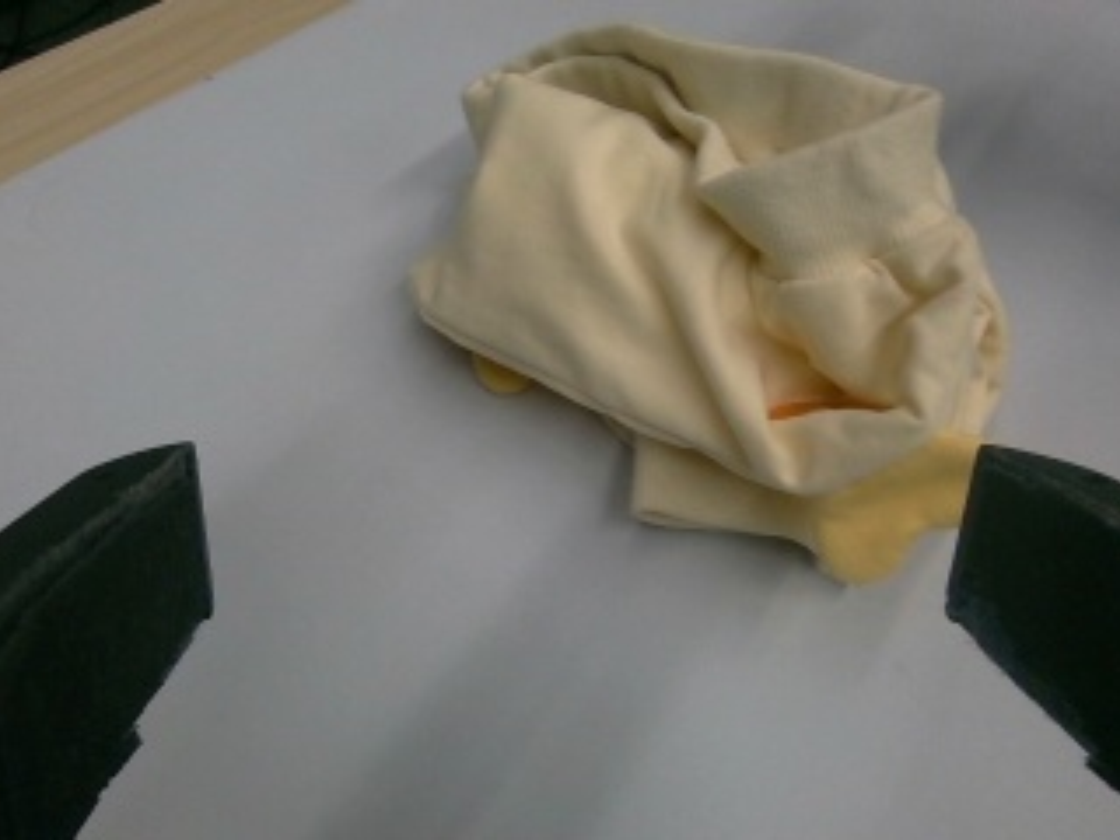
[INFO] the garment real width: 0.165 m
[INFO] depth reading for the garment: 0.189 m
